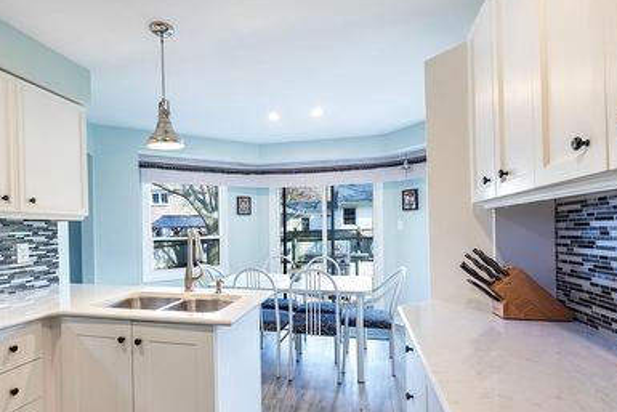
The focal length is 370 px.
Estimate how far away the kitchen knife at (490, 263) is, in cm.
152.1
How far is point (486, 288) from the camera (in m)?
1.509
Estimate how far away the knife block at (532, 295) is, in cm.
144.2
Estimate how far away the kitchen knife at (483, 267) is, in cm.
154.1
